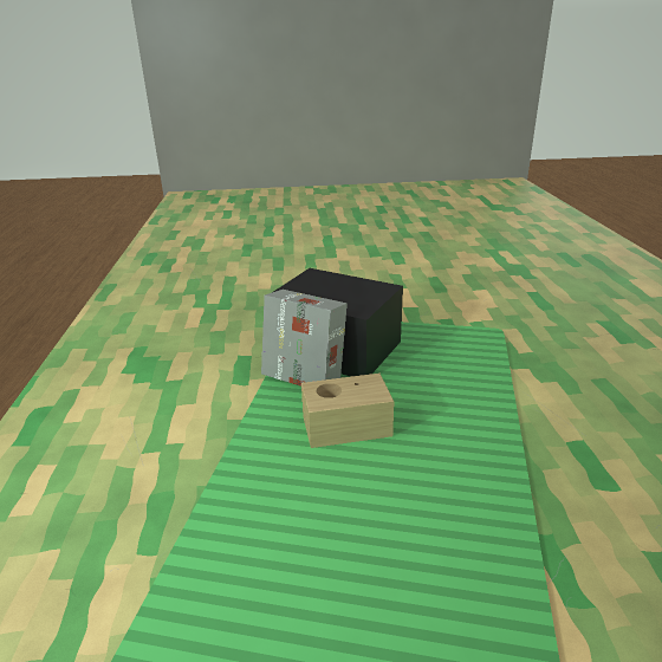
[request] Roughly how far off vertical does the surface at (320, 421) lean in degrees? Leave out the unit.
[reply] 0
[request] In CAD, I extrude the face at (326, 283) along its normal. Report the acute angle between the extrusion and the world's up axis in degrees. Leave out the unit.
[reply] 0
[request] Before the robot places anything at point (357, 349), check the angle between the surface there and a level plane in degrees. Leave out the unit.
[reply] 90
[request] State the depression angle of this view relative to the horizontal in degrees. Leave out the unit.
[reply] 28
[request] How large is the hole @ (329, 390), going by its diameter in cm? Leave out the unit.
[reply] 2
